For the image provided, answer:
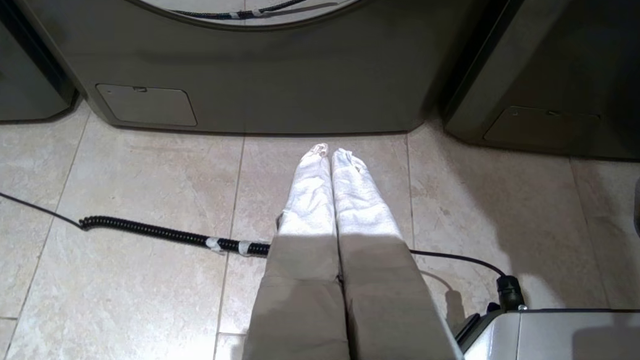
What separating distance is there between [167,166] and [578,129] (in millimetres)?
767

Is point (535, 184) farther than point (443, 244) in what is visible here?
Yes

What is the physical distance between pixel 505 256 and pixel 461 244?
80 mm

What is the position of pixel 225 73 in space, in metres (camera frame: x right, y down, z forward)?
(-0.152, -0.172, 0.655)

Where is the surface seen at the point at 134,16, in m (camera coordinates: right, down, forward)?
(-0.255, -0.225, 0.548)

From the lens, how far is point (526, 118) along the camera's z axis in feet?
2.463

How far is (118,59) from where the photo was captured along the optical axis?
625 mm

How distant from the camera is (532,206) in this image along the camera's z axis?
80.4cm

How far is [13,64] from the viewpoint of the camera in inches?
26.29

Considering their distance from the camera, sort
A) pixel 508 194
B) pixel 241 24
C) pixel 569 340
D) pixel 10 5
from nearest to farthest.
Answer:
pixel 569 340 < pixel 241 24 < pixel 10 5 < pixel 508 194

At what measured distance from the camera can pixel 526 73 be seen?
655 millimetres

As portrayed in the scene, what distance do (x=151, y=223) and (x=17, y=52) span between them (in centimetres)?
36.2

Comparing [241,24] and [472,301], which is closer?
[241,24]

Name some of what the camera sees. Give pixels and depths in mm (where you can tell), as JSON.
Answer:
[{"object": "tiled floor", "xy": [113, 281], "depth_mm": 686}, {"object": "coiled black cable", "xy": [155, 232]}]

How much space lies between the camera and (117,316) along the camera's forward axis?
0.661 metres

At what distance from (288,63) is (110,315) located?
510 millimetres

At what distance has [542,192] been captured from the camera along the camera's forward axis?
820mm

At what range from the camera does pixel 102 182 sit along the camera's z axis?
764mm
